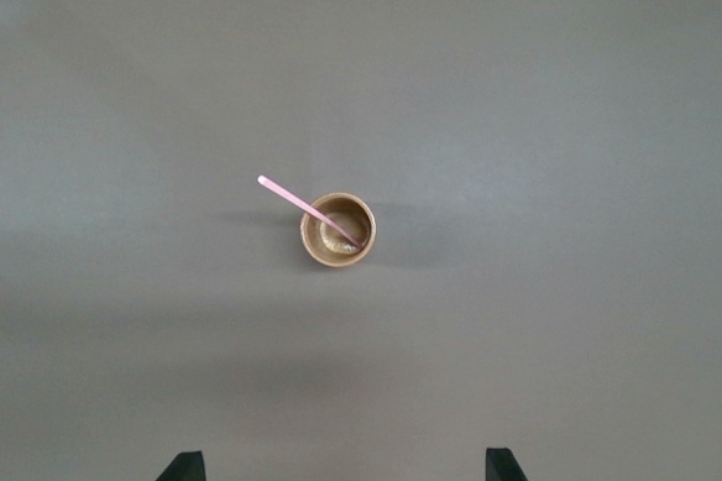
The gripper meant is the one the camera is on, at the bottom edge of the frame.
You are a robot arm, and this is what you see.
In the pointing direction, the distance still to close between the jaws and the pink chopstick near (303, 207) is 34.2 cm.
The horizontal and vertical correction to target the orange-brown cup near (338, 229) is 3.2 cm to the left and 7.7 cm up.
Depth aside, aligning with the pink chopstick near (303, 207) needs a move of 6.2 cm to the left and 10.0 cm up.
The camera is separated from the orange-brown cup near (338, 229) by 56.7 cm.
